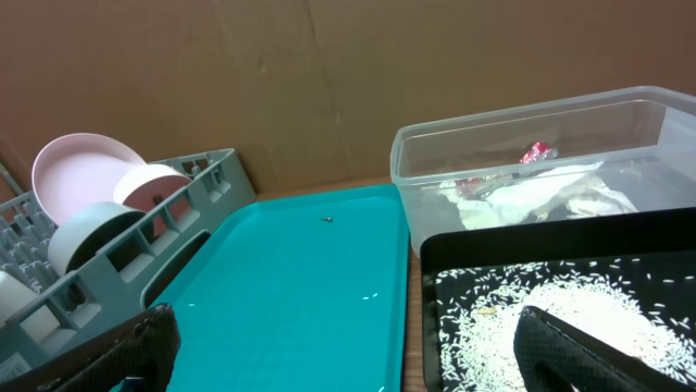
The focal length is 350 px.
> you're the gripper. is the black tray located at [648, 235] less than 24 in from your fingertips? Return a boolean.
True
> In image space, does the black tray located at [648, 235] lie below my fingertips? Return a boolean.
False
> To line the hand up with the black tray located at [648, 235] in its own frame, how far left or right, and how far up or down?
Right: 10.9 in and down: 3.8 in
